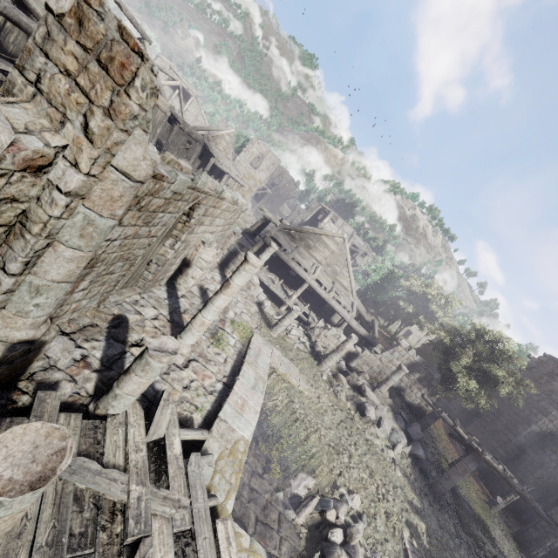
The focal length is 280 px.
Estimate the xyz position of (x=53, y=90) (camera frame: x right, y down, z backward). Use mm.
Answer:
(-2556, -2141, -3164)

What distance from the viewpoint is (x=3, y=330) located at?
4.23 meters

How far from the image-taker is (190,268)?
12695mm

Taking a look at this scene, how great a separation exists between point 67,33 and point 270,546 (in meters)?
10.1

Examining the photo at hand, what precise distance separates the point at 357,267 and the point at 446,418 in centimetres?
3079

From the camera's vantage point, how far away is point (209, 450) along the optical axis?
674 centimetres

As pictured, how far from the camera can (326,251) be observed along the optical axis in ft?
73.3

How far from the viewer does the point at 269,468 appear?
8.59 meters

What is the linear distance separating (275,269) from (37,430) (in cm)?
2076

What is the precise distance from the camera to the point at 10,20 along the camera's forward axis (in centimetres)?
1026

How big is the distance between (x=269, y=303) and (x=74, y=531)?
15.4m

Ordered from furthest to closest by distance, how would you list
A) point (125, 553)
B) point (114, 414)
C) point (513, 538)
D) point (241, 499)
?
point (513, 538) > point (241, 499) > point (114, 414) > point (125, 553)

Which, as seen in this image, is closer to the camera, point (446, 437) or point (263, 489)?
point (263, 489)

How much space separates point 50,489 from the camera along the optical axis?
4.16m

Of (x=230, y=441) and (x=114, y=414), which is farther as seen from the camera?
(x=230, y=441)

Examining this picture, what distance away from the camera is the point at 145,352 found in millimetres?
5395

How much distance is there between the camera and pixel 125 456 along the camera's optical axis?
521 cm

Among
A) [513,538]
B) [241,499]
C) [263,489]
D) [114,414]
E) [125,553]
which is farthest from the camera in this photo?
[513,538]

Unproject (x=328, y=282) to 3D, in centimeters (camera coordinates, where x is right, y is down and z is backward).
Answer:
(378, 30, -2142)

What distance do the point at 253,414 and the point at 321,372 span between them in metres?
7.85

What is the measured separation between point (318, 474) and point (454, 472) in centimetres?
798

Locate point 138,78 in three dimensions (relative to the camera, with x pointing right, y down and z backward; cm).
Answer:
(-155, -221, -307)
